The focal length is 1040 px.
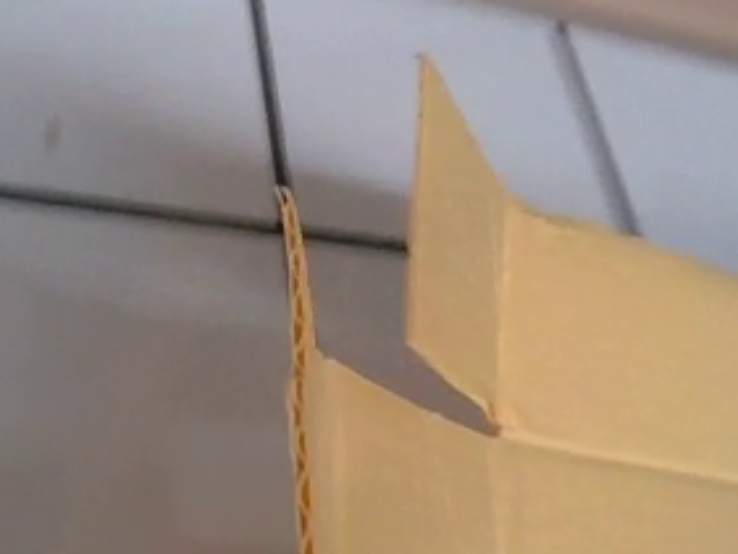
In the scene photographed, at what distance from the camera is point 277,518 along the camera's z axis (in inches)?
7.49

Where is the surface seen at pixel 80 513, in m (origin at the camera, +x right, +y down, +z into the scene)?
(-0.050, 0.041, 0.175)

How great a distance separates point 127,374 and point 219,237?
42mm

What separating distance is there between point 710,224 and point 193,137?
0.494 feet

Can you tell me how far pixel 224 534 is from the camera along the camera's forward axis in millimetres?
184

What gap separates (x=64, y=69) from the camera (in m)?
0.238

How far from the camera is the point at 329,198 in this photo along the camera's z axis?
0.247 m

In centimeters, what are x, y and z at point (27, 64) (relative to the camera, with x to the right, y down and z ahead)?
(-7.7, -4.7, 23.4)

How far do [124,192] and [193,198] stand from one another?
15mm

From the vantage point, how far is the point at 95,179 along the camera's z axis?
22.2 cm

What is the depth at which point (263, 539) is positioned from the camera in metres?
0.186

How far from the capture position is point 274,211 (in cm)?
23.7

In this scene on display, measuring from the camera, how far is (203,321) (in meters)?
0.211

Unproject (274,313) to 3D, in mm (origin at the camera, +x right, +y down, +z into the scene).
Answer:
(-20, 8, 219)

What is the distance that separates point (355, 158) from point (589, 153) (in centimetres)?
7.6

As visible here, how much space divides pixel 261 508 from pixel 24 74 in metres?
0.112

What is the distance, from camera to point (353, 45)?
11.21 inches
